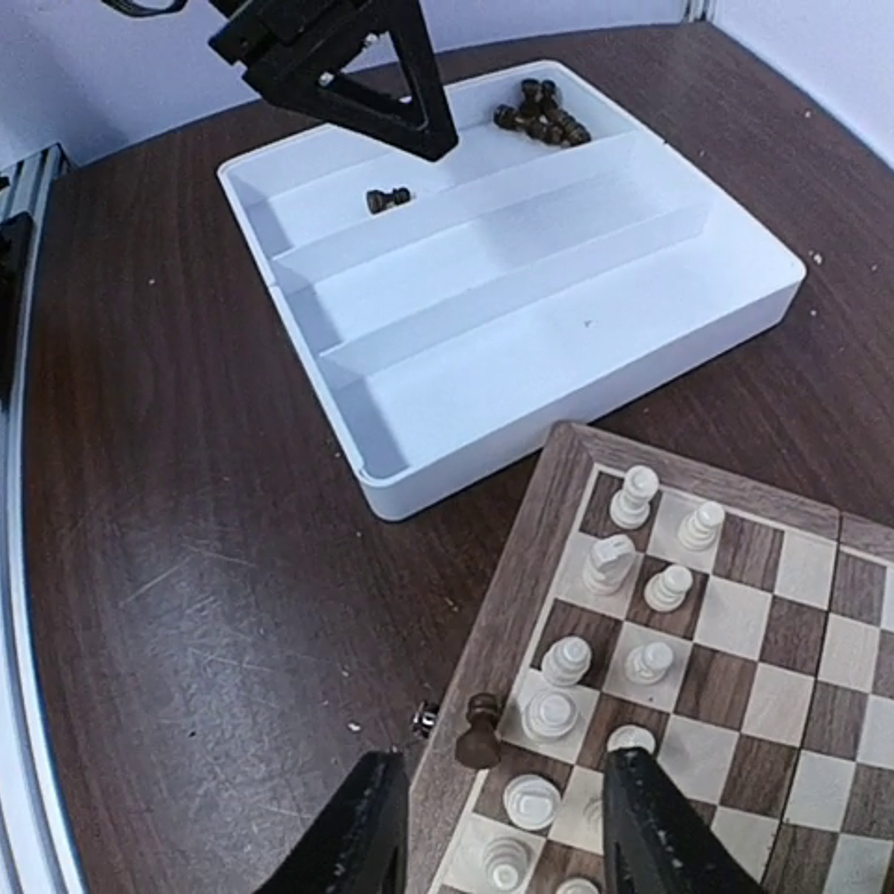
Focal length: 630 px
1. From the fingertips, how far forward (along the gripper axis) is the white tray at <546, 284>, in cm?
29.1 cm
2. how far is the white tray at <546, 284> off the gripper centerline, left or right, in cm?
Right by 2.6 cm
3. Along the approach direction, how far is the board at <855, 656> past the fingertips, in cm?
11.4 cm
4. Looking at the image, how far left or right of the fingertips is the board at <855, 656>, in cm?
Right by 15.4 cm
5. In the camera on the hand, the white tray at <546, 284> is how much up or down from the gripper center line, in cm?
Up by 2.9 cm
